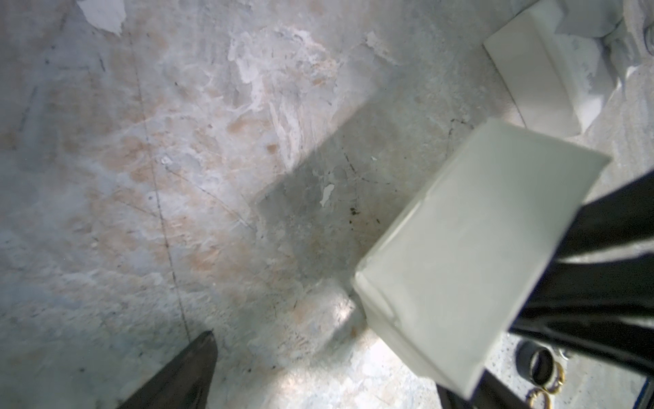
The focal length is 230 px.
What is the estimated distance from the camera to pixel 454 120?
13.6cm

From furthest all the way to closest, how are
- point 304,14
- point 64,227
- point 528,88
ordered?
point 528,88 → point 304,14 → point 64,227

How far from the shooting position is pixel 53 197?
84 mm

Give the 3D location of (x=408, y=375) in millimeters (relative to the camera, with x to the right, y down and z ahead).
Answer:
(46, 84, 123)

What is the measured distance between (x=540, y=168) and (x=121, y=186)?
152 millimetres

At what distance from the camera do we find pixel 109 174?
0.089 m

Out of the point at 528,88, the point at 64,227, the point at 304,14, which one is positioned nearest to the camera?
the point at 64,227

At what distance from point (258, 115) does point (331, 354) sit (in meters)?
0.111

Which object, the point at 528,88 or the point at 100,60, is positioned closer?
the point at 100,60

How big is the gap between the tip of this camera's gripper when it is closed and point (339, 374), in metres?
0.032

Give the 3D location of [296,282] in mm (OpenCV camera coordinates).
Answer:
(-12, 32, 108)

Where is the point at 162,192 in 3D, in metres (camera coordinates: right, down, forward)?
(-0.065, -0.006, 0.093)

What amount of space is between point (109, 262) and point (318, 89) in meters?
0.112

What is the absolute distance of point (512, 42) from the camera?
13.4cm

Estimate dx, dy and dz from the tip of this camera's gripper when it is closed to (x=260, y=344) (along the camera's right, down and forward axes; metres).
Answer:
(-0.028, 0.006, 0.007)

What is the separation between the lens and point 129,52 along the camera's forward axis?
0.299ft

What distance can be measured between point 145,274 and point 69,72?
77mm

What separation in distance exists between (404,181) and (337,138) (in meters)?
0.043

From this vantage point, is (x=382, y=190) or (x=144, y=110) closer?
(x=144, y=110)

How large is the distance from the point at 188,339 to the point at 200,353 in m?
0.018

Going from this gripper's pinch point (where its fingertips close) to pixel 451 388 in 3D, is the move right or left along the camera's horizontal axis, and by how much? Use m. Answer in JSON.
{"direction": "right", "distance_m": 0.034}

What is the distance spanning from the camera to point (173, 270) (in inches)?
3.69

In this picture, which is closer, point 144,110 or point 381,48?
point 144,110

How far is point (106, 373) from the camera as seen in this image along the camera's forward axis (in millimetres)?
87

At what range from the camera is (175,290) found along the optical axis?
9.4cm

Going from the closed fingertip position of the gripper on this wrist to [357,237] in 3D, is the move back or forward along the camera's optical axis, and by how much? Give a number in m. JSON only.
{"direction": "forward", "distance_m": 0.022}

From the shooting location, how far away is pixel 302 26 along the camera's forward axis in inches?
4.38
